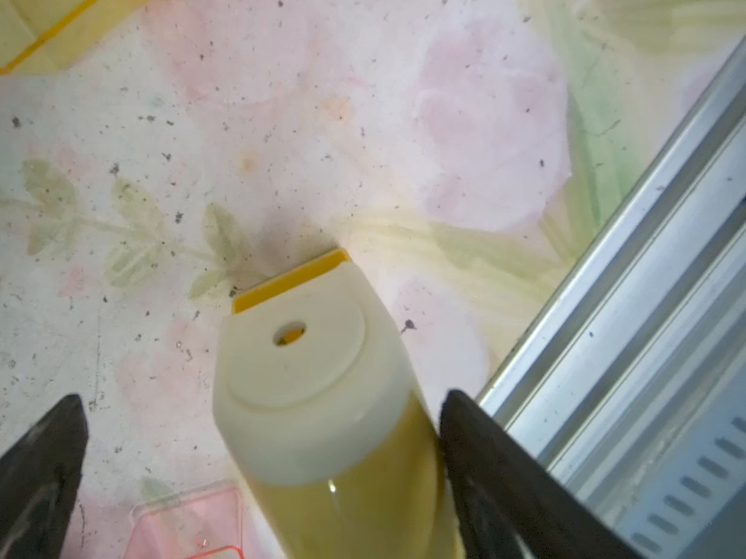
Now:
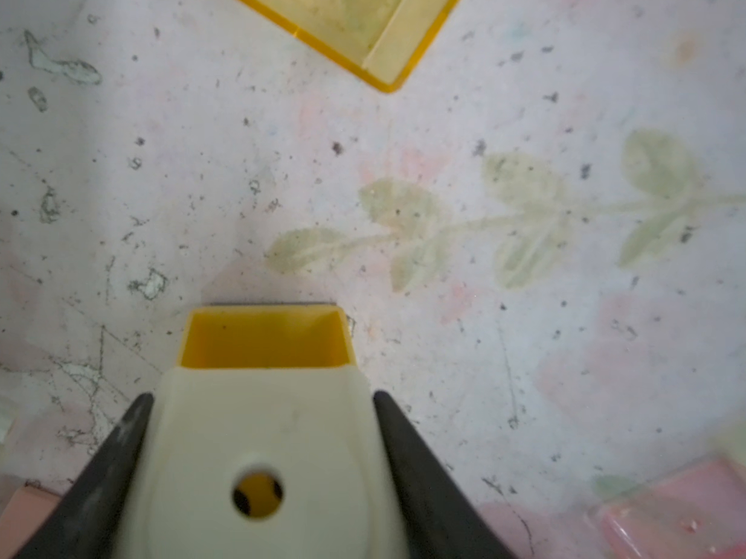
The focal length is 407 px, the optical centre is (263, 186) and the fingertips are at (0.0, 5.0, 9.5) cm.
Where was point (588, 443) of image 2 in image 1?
[144, 443]
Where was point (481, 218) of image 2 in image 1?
[104, 221]
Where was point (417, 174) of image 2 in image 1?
[67, 168]
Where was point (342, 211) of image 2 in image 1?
[6, 172]
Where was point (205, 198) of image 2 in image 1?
out of view
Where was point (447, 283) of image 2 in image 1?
[69, 263]
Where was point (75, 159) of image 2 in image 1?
out of view
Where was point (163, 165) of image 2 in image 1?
out of view
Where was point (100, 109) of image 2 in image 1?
out of view
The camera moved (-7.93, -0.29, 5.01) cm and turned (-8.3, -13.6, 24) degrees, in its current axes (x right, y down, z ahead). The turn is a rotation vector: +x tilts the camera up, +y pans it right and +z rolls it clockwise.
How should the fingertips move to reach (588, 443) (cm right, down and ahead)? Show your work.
Same point in image 1: (144, 443)
Lens distortion: small
Corrected for the turn = (144, 443) rotated by (8.3, 13.6, -24) degrees = (338, 370)
Parallax in x = 338 - 588 = -250 px
Pixels from centre = 338 - 263 = 75 px
Depth = (focal length * move right - pixels from centre * move ahead) / parallax = (407 * (-7.93) - 75 * 5.01) / (-250) = (-3227.51 - 375.75) / (-250) = -3603.26 / (-250) = 14.4 cm
Right of the camera ≈ 11.5 cm
Down from the camera ≈ 8.6 cm
From the fingertips = (right, down, depth) - fingertips = (11.5, 8.6, 14.4) - (0.0, 5.0, 9.5) = (11.5, 3.6, 4.9) cm
If I closed now, would that point be between the fingertips? no
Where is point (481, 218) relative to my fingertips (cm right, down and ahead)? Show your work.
Same point in image 1: (104, 221)
Lens distortion: small
Corrected for the turn = (104, 221) rotated by (8.3, 13.6, -24) degrees = (220, 201)
Parallax in x = 220 - 481 = -261 px
Pixels from centre = 220 - 263 = -43 px
Depth = (focal length * move right - pixels from centre * move ahead) / parallax = (407 * (-7.93) - (-43) * 5.01) / (-261) = (-3227.51 - (-215.43)) / (-261) = -3012.08 / (-261) = 11.5 cm
Right of the camera = (x - centre x) * depth / focal length = (481 - 263) * 11.5 / 407 = 6.2 cm
Down from the camera = (y - centre y) * depth / focal length = (218 - 186) * 11.5 / 407 = 0.9 cm
From the fingertips = (right, down, depth) - fingertips = (6.2, 0.9, 11.5) - (0.0, 5.0, 9.5) = (6.2, -4.1, 2.0) cm
If I closed now, would that point be between the fingertips? no
